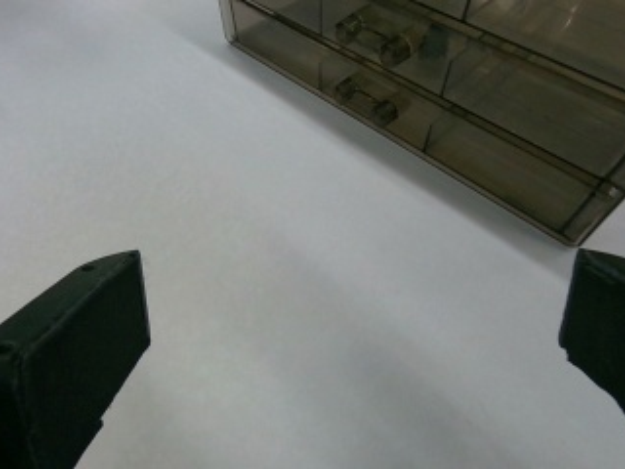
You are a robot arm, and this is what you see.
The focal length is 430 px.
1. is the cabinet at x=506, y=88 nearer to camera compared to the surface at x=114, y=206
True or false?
True.
